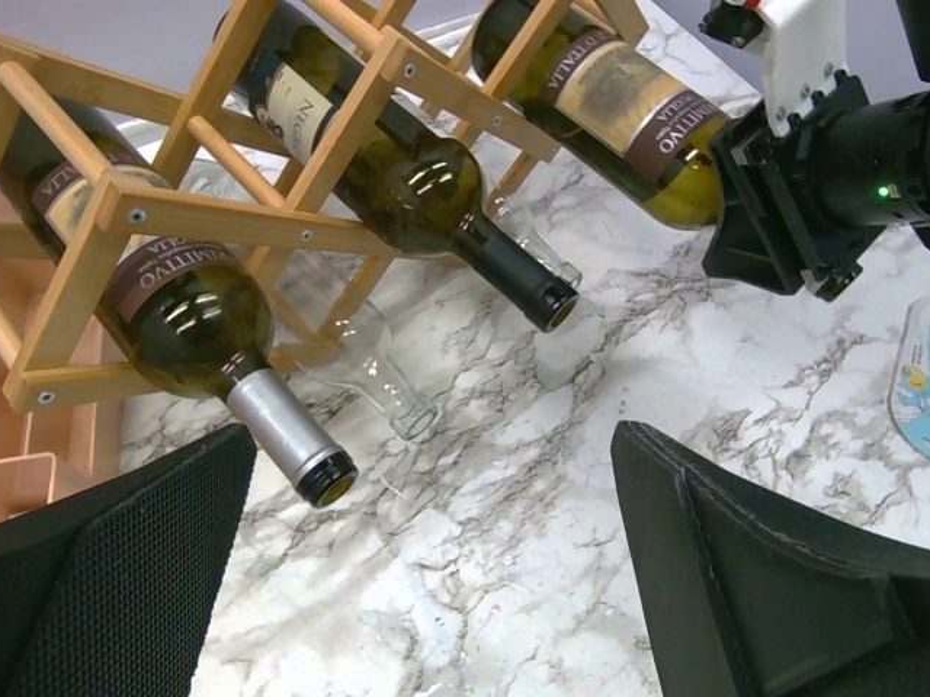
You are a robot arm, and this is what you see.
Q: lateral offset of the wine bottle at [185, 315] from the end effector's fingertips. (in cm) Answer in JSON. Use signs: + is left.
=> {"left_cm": 11.6}
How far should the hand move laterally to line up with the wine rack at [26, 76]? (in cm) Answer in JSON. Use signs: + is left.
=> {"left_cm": 19.1}
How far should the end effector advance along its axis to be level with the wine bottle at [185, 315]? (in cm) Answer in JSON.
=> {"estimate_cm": 11.4}
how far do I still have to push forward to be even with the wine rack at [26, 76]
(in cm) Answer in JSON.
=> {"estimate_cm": 20.2}
